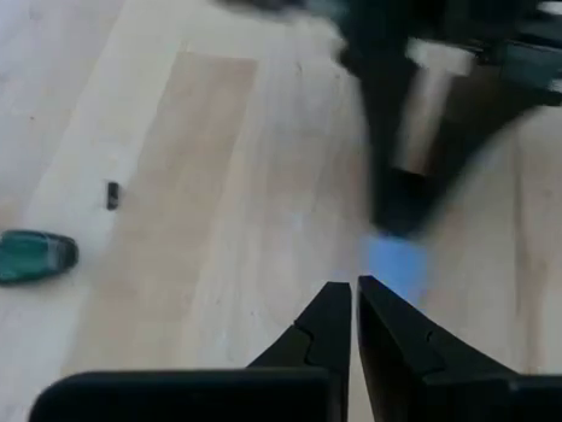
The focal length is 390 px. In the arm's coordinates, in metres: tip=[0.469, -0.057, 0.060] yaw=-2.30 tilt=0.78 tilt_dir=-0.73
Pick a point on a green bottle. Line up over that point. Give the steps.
Green bottle: at (29, 256)
Going straight down, the gripper lands at: (339, 326)
Offset right in the picture ≈ -0.134 m
Offset up in the picture ≈ 0.028 m
Picture right, in the arm's axes = (cos(yaw), sin(yaw)) = (cos(-2.30), sin(-2.30)) = (-0.666, -0.746)
Picture up, in the arm's axes = (-sin(yaw), cos(yaw)) = (0.746, -0.666)
Move = offset right × picture right + offset up × picture up = -0.134 × (-0.666, -0.746) + 0.028 × (0.746, -0.666) = (0.110, 0.081) m
Goal = tip + move = (0.469, -0.057) + (0.110, 0.081) = (0.579, 0.024) m
Distance to move = √(0.110² + 0.081²) = 0.137 m
Lined up before moving (within 0.02 m)? 0.137 ≥ 0.02, so no
